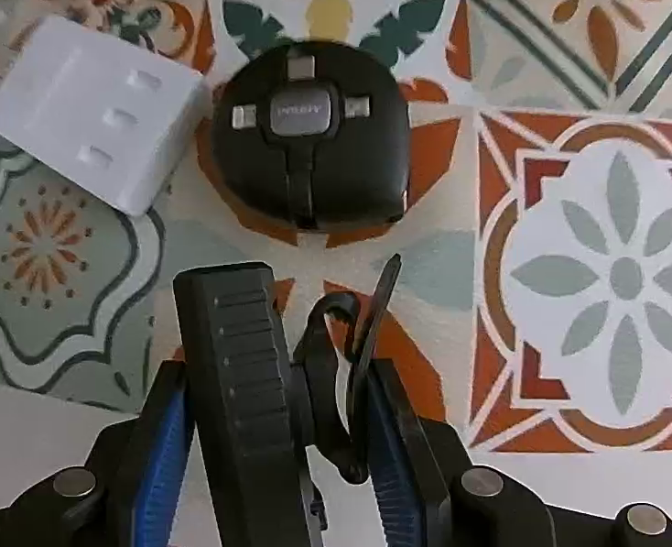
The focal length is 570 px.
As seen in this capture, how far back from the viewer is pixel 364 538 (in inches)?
5.76

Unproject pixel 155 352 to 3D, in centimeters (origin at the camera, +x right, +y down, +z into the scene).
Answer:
(-5.4, 2.4, 16.3)

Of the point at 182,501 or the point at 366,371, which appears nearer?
the point at 366,371

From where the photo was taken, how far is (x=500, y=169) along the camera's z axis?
158mm

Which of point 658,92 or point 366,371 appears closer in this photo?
point 366,371

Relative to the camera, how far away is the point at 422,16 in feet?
0.556

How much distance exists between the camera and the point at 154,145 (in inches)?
6.13

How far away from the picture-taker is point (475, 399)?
14.9cm

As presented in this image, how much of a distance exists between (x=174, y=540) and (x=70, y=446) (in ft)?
0.149

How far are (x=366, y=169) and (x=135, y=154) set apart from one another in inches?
2.73

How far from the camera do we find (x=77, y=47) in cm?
16.6

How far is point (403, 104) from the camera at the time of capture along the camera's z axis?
0.469 feet

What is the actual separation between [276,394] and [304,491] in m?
0.021

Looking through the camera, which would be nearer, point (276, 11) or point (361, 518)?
point (361, 518)

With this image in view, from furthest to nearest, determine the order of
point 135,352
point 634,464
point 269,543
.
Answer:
point 135,352
point 634,464
point 269,543

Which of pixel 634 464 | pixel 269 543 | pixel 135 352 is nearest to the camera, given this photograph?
pixel 269 543

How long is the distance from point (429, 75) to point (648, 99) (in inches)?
2.86

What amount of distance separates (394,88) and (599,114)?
68mm

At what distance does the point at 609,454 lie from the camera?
14.1cm

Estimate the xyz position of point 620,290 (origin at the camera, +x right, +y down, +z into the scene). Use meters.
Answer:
(0.082, 0.006, 0.147)

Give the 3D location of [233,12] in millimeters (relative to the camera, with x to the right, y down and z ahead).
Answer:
(-35, -91, 180)

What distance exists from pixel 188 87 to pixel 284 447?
0.354ft

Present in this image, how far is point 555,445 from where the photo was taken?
14.3cm
